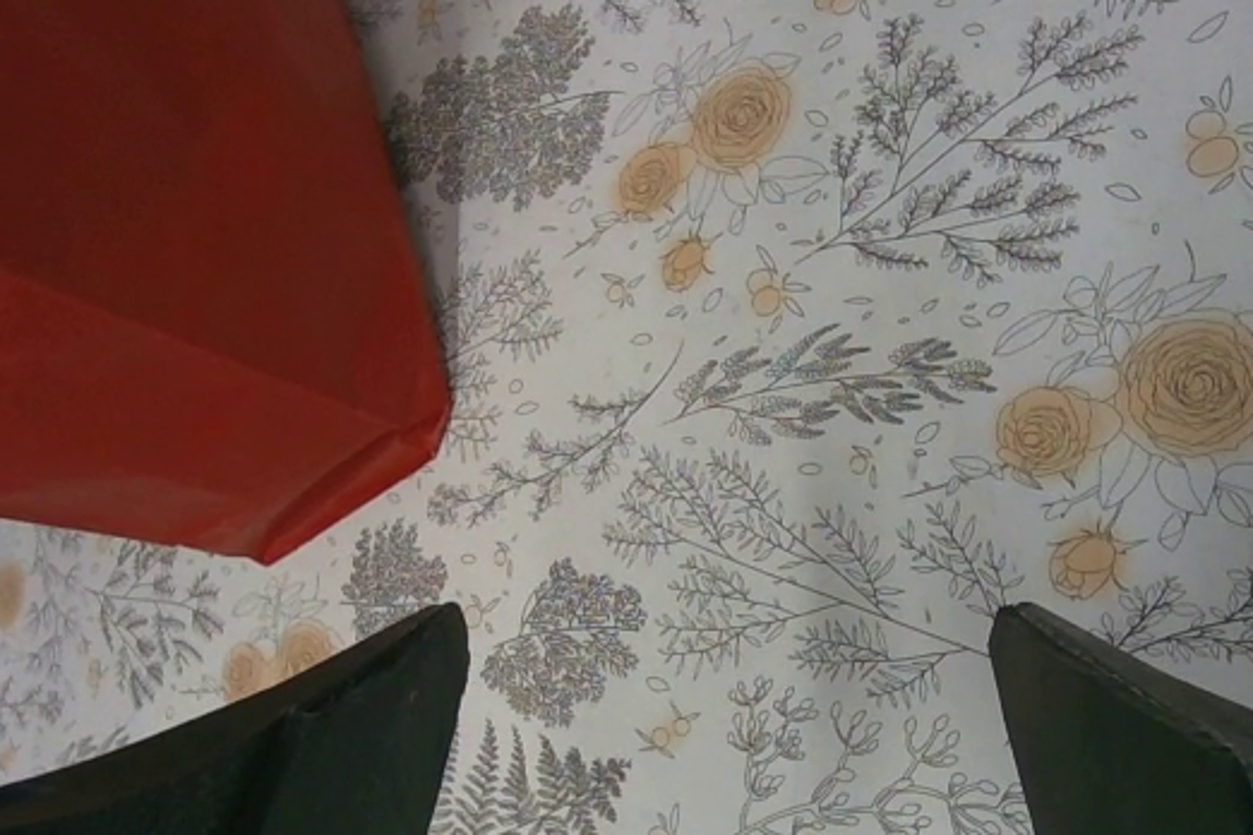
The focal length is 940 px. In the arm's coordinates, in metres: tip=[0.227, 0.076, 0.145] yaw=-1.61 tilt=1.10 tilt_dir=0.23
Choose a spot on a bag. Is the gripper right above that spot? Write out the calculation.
Bag: at (200, 353)
Where the gripper would land: (966, 640)
Error right in the picture ≈ -0.207 m
Error up in the picture ≈ 0.090 m
Picture right, in the arm's axes = (cos(yaw), sin(yaw)) = (cos(-1.61), sin(-1.61)) = (-0.039, -0.999)
Picture up, in the arm's axes = (-sin(yaw), cos(yaw)) = (0.999, -0.039)
Move = error right × picture right + error up × picture up = -0.207 × (-0.039, -0.999) + 0.090 × (0.999, -0.039) = (0.098, 0.203) m
Goal = tip + move = (0.227, 0.076) + (0.098, 0.203) = (0.325, 0.279) m
Distance to move = √(0.098² + 0.203²) = 0.225 m
Lined up (within 0.02 m)? 0.225 ≥ 0.02, so no
